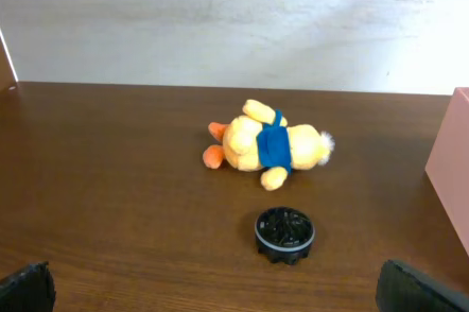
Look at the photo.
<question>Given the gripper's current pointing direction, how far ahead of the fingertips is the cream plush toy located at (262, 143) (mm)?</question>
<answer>277 mm more.</answer>
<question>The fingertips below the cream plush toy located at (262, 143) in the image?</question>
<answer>Yes.</answer>
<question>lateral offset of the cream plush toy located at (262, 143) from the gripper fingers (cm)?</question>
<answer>It's 5 cm right.</answer>
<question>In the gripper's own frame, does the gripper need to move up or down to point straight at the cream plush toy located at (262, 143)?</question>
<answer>You'd move down.</answer>
